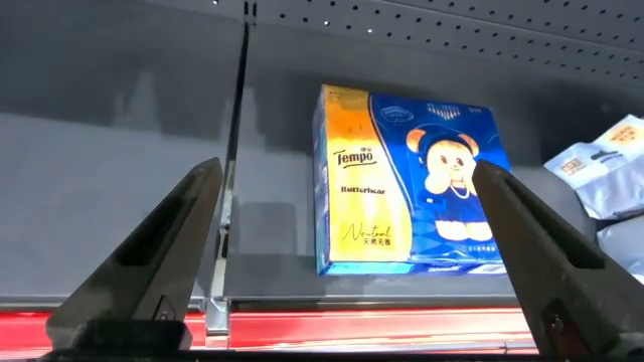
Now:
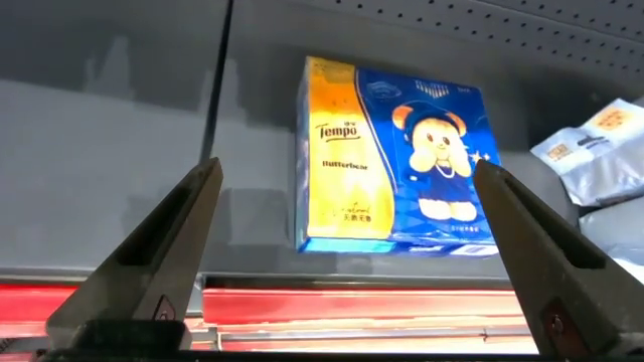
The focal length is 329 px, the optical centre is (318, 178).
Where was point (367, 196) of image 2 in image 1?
[385, 220]
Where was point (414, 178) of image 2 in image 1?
[429, 200]
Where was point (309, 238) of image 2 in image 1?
[331, 262]
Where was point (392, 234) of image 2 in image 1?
[411, 256]
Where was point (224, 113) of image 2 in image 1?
[244, 141]
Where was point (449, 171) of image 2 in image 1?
[464, 192]
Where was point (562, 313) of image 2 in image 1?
on the gripper
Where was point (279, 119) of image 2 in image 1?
[296, 144]
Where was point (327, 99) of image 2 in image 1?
[343, 126]
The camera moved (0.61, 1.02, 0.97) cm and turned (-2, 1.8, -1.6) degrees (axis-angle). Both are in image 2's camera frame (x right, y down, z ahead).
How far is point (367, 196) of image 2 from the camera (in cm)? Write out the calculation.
In image 1: (385, 220)
Lens distortion: small
Without the rotation = (385, 220) rotated by (2, -1.8, 1.6) degrees = (373, 210)
Parallax in y = 210 - 196 = 14 px
Pixels from centre = 210 - 178 = 32 px
Depth = (focal length * move down - pixels from centre * move ahead) / parallax = (329 * 1.02 - 32 * 0.97) / 14 = (335.58 - 31.04) / 14 = 304.54 / 14 = 21.8 cm
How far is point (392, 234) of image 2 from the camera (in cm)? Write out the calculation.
In image 1: (411, 256)
Lens distortion: small
Without the rotation = (411, 256) rotated by (2, -1.8, 1.6) degrees = (397, 246)
Parallax in y = 246 - 234 = 12 px
Pixels from centre = 246 - 178 = 68 px
Depth = (focal length * move down - pixels from centre * move ahead) / parallax = (329 * 1.02 - 68 * 0.97) / 12 = (335.58 - 65.96) / 12 = 269.62 / 12 = 22.5 cm
